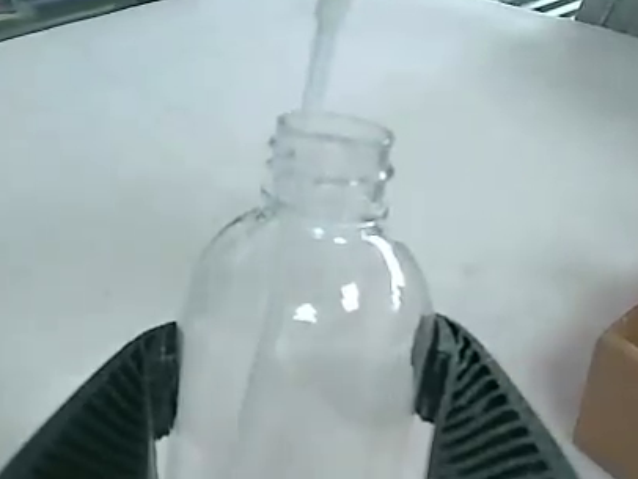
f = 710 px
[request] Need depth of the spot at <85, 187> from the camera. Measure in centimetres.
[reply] It's roughly 40.0 cm from the lens.
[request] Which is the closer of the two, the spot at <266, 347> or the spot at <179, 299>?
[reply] The spot at <266, 347>, it seems.
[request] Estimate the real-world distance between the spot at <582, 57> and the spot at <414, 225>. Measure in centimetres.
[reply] I get 22.9 cm.
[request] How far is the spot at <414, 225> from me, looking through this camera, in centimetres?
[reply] The camera is 35.2 cm from the spot at <414, 225>.
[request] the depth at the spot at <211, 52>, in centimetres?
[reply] 54.5 cm.
